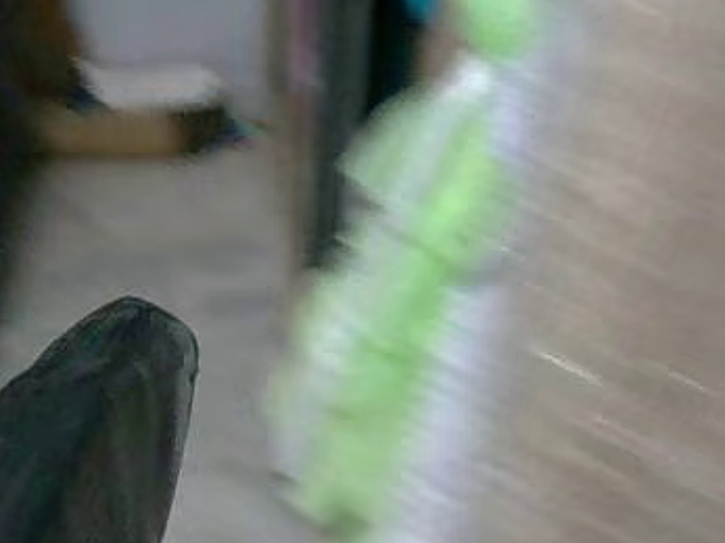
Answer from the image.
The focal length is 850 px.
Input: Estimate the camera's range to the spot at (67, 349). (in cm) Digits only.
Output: 8
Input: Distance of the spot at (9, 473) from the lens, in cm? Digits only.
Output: 6
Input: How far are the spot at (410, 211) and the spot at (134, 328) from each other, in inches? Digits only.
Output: 23
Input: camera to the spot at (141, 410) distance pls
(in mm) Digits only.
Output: 82
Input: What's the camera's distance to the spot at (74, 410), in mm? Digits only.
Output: 71
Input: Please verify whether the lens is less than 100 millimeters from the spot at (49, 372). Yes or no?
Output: Yes
